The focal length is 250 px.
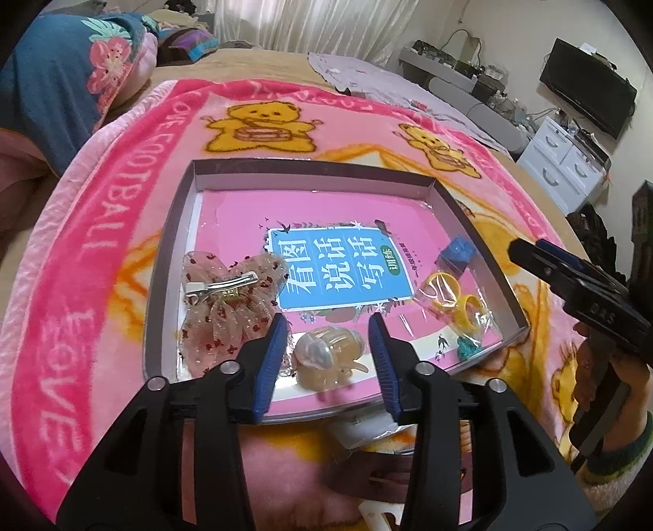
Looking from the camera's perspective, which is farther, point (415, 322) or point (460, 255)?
point (460, 255)

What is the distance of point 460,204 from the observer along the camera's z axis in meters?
0.358

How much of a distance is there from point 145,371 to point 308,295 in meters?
0.129

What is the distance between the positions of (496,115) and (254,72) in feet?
5.566

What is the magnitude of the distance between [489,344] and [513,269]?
0.517ft

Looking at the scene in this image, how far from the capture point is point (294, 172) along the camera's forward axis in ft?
0.847

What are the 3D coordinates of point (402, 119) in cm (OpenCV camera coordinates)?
(19.4, -35.3, 54.2)

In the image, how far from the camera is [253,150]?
1.003 feet

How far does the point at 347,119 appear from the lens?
45.4 centimetres

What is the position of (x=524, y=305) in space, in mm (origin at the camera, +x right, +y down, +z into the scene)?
(263, 60, 252)

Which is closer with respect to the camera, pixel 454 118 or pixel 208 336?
pixel 208 336

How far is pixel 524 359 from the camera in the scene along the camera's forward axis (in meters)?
0.201

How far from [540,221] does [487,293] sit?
0.421m

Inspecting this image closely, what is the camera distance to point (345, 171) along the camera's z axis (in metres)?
0.274

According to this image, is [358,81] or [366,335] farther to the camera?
[358,81]

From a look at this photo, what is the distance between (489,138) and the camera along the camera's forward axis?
0.781m

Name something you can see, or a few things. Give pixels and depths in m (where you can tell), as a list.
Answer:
- clear packet [367,433]
- grey-rimmed tray [172,262]: 0.162 m
- pink tulle bow clip [229,302]: 0.143 m
- pearl hair clip [331,353]: 0.130 m

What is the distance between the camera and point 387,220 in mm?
278
